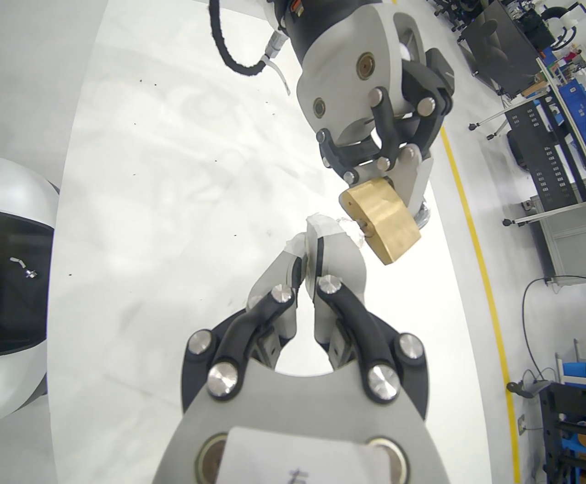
Question: nearer the camera? pixel x=495, y=254 or the lock at pixel x=383, y=221
a. pixel x=495, y=254
b. the lock at pixel x=383, y=221
Answer: b.

Question: At what distance from the camera does pixel x=208, y=59 appear?
a. 330 millimetres
b. 521 millimetres
Answer: a.

Question: I want to know how far pixel x=130, y=161 is from the camera.
a. 945 millimetres
b. 1824 millimetres
c. 489 millimetres
d. 253 millimetres
Answer: d.

Question: Would you say pixel x=472, y=323 is behind pixel x=353, y=79, depth-wise, from the camera's view?
a. No
b. Yes
Answer: b.

Question: Can you estimate how far pixel x=121, y=177 is from the lock at pixel x=383, y=221?
a. 141 millimetres
b. 290 millimetres
Answer: b.

Question: Can you estimate how far pixel x=505, y=74 is from pixel x=130, y=161?
a. 8657 millimetres
b. 4688 millimetres
c. 2539 millimetres
Answer: b.

Question: Need to know if pixel x=121, y=177 is further from the camera than pixel x=505, y=74.
a. Yes
b. No
Answer: b.

